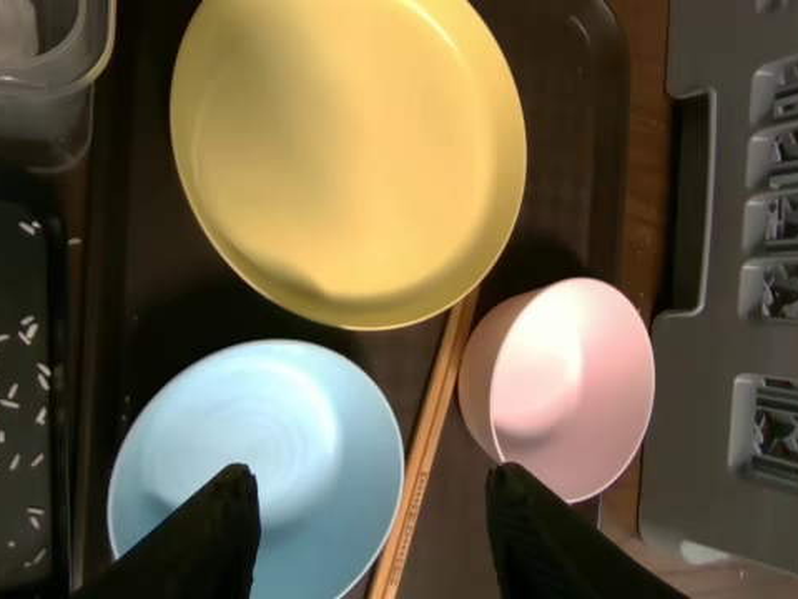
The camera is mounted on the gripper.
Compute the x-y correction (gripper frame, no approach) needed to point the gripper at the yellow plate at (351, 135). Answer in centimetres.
Move 0.9 centimetres left and 2.7 centimetres up.

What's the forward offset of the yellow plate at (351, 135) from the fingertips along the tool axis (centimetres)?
21.1 centimetres.

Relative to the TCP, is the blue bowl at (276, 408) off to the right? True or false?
False.

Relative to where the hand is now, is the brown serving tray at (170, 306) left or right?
From what I can see, left.

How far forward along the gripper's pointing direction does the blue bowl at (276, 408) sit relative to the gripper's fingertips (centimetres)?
14.0 centimetres in the pointing direction.

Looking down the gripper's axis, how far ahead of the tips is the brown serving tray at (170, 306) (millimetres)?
143 millimetres ahead.

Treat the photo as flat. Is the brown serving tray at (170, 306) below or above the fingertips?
The brown serving tray at (170, 306) appears above the fingertips in the photo.

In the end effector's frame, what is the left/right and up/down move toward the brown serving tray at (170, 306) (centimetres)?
You'd move 8.8 centimetres left and 3.6 centimetres down.

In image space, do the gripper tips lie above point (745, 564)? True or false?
True.

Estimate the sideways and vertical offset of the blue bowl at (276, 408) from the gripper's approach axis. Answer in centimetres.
You'd move 4.4 centimetres left and 8.9 centimetres down.

